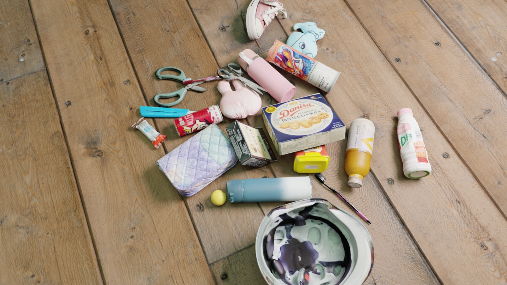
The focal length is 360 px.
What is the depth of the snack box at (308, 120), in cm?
98.9
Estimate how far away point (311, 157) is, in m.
0.94
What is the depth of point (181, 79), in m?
1.09
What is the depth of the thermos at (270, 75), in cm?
107.5
